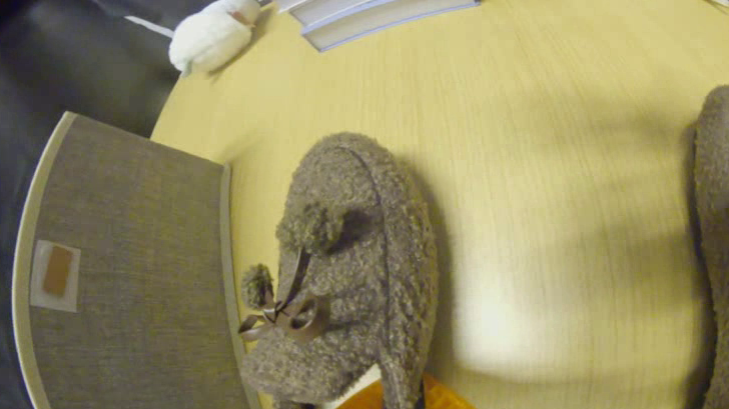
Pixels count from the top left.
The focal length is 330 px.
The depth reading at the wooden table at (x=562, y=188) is 6.0 inches.
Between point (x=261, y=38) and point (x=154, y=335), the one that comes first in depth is point (x=154, y=335).
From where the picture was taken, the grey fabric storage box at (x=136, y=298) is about 6.9 inches away.
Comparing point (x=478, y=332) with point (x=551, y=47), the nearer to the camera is point (x=478, y=332).
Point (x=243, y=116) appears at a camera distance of 13.0 inches.
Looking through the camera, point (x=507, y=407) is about 4.8 inches away.
